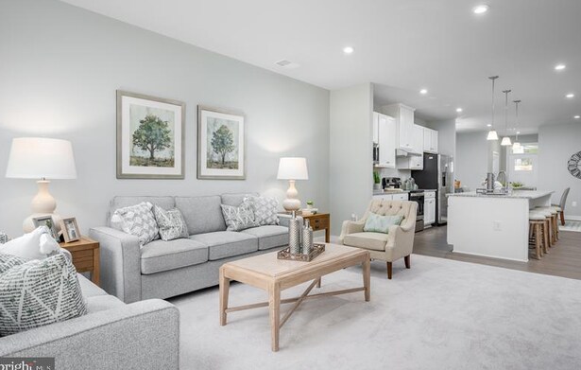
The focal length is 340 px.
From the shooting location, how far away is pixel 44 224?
265cm

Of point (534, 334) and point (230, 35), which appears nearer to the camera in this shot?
point (534, 334)

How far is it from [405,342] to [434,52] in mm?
3446

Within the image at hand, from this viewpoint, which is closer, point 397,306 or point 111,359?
point 111,359

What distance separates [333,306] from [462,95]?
16.7ft

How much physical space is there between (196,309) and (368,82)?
4.29 metres

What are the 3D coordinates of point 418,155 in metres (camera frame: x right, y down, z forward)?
(2.96, -0.67, 7.73)

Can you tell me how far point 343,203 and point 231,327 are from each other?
3675 millimetres

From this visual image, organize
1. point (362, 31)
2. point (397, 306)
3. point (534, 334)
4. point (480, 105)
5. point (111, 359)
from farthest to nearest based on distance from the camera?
point (480, 105) → point (362, 31) → point (397, 306) → point (534, 334) → point (111, 359)

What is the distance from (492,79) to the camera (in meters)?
5.15

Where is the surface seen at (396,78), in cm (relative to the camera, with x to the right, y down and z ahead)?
(163, -164, 517)

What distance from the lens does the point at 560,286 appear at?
3.43 m

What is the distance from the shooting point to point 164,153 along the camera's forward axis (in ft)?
12.5

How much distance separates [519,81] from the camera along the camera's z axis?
5.32 m

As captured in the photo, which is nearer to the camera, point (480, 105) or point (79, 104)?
point (79, 104)

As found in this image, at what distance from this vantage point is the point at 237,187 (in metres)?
4.60

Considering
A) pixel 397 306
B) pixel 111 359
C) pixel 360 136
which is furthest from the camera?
pixel 360 136

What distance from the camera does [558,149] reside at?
953 centimetres

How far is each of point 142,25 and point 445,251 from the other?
5.01 m

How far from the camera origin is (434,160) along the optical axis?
25.6 feet

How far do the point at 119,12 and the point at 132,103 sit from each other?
859mm

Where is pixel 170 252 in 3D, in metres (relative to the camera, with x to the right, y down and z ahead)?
(-1.03, 0.58, 2.91)

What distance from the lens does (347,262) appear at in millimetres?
2795
